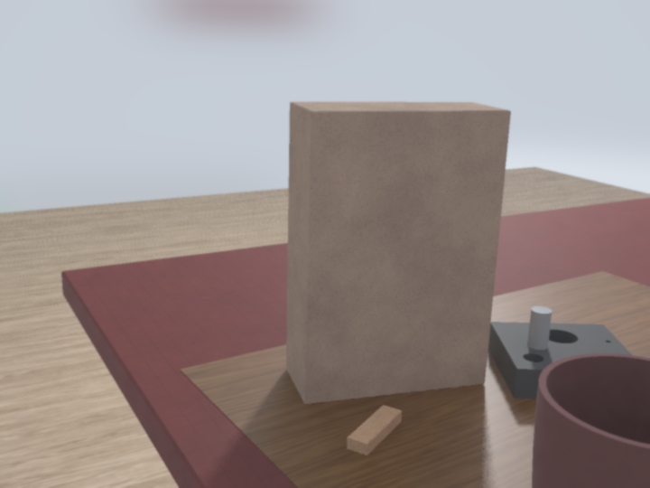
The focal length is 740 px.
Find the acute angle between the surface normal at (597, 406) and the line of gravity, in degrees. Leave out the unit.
88
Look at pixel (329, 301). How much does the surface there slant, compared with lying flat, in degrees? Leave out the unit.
90
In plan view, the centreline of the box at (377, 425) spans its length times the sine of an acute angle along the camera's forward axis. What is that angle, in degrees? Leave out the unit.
59
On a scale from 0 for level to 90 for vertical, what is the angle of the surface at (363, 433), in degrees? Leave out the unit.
0
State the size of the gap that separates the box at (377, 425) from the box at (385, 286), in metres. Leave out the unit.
0.028
